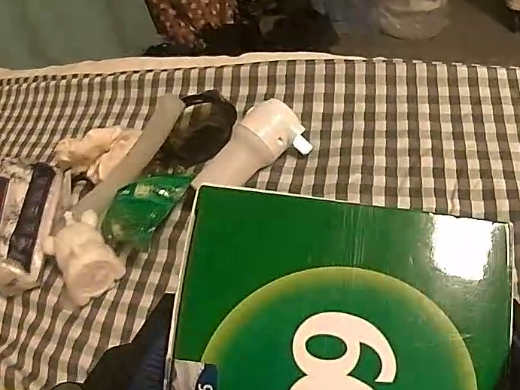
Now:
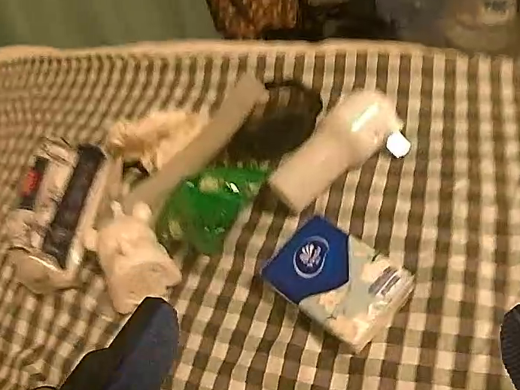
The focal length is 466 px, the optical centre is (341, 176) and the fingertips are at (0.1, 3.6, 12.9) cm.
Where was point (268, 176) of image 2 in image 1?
[192, 180]
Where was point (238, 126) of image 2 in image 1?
[164, 139]
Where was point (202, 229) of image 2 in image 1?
[138, 229]
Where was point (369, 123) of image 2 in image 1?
[275, 130]
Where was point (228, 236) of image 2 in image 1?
[161, 233]
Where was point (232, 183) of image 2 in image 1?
[161, 188]
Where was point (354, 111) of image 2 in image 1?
[261, 120]
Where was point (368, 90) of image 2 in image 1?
[276, 99]
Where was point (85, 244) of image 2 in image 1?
[44, 249]
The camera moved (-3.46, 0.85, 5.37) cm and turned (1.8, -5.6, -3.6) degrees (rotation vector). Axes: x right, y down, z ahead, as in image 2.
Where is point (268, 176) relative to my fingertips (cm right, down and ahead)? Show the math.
Match in image 1: (192, 180)
Lens distortion: too large to triangulate
Depth by eye ~ 32.4 cm
Right of the camera = (x - centre x) * depth / focal length = (268 - 341) * 32.4 / 466 = -5.1 cm
Down from the camera = (y - centre y) * depth / focal length = (176 - 176) * 32.4 / 466 = 0.0 cm
From the fingertips = (right, down, depth) - fingertips = (-5.1, 0.0, 32.4) - (0.1, 3.6, 12.9) = (-5.2, -3.6, 19.5) cm
Between the fingers? no
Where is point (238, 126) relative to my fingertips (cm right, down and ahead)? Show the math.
Match in image 1: (164, 139)
Lens distortion: too large to triangulate
Depth by eye ~ 33.0 cm
Right of the camera ~ -7.5 cm
Down from the camera ~ -3.6 cm
From the fingertips = (right, down, depth) - fingertips = (-7.5, -3.6, 33.0) - (0.1, 3.6, 12.9) = (-7.6, -7.2, 20.1) cm
Between the fingers? no
